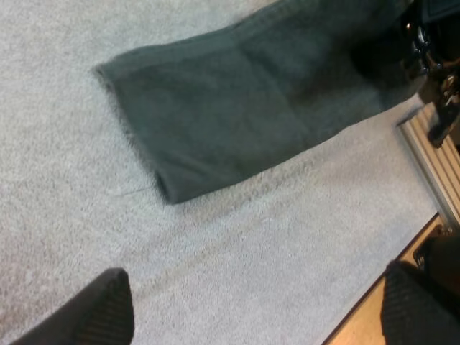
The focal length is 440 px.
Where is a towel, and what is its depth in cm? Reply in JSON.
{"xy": [230, 107], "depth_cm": 40.2}
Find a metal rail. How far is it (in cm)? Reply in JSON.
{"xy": [431, 158], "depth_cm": 55.1}
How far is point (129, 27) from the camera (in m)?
0.363
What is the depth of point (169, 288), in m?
0.332
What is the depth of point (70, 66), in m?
0.329
